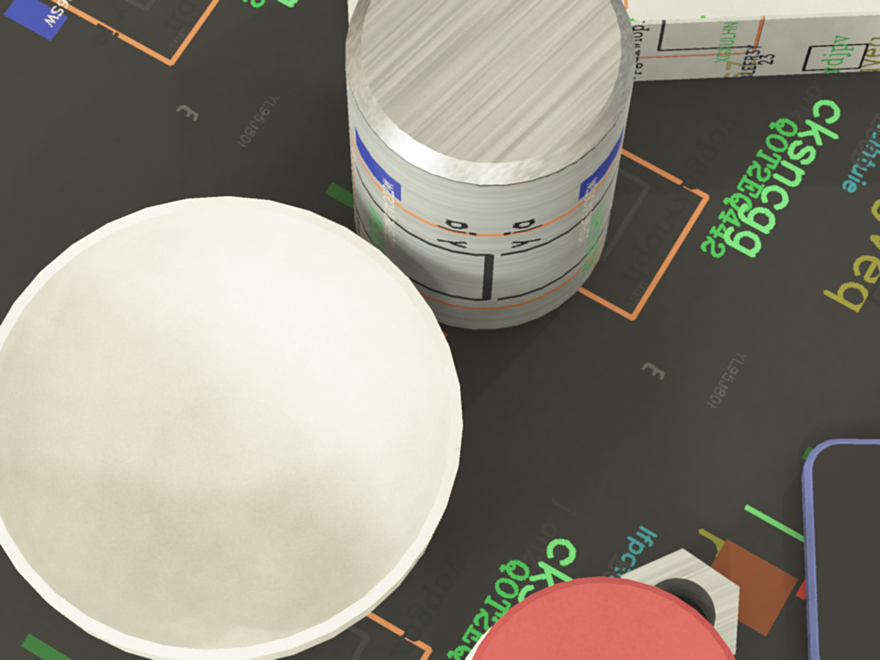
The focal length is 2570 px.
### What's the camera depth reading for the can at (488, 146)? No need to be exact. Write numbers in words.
Sixty-four centimetres

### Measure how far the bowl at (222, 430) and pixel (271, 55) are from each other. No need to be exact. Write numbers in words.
Twelve centimetres

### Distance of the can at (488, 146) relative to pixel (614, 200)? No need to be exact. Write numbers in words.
Twelve centimetres

